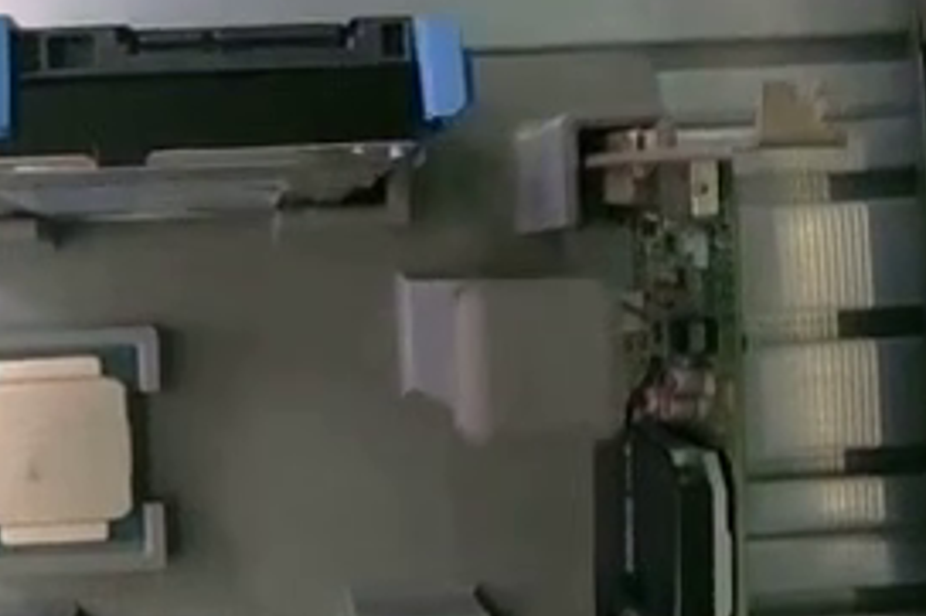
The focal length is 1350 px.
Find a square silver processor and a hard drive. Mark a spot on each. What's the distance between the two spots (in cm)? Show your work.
Square silver processor: at (49, 450), depth ≈ 35.6 cm
Hard drive: at (137, 93), depth ≈ 22.3 cm
Gap across the image ≈ 8.8 cm
Depth gap = 35.6 − 22.3 = 13.3 cm
Distance = √(gap across the image² + depth gap²) = √(8.8² + 13.3²) = 15.9 cm
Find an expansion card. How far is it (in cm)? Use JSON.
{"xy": [672, 563], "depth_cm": 30.3}
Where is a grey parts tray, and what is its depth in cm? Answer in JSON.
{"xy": [301, 464], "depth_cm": 36.9}
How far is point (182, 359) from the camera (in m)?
0.369
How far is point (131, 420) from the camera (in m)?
0.359
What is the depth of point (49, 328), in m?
0.361
